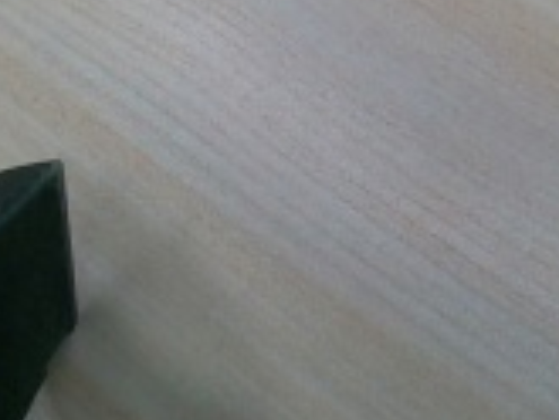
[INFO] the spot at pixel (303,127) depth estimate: 11.1 centimetres
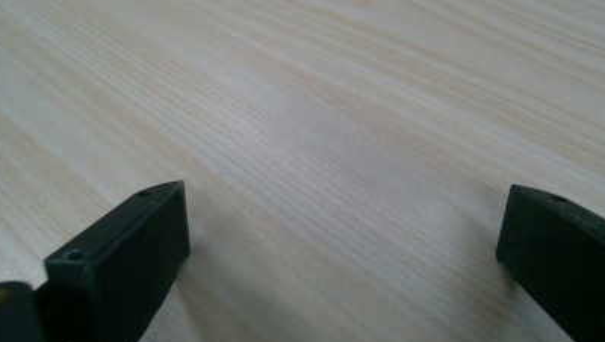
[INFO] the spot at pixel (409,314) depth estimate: 9.0 centimetres
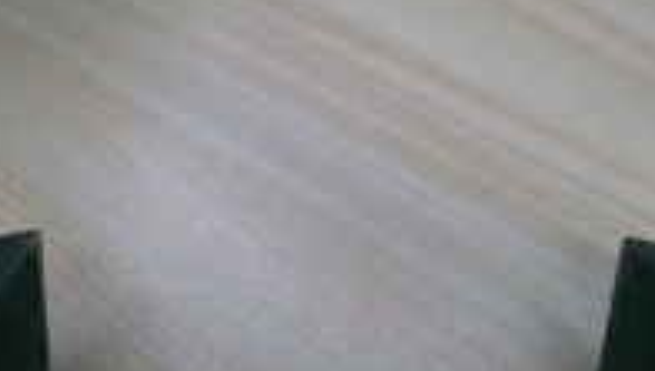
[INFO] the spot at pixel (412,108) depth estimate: 13.0 centimetres
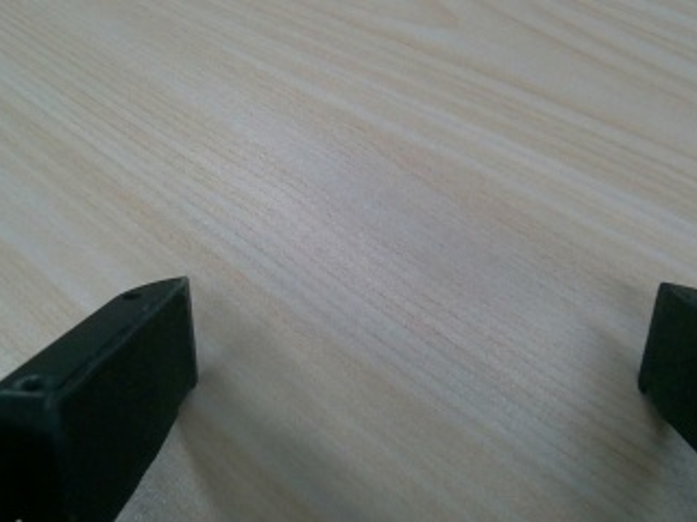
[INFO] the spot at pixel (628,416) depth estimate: 9.3 centimetres
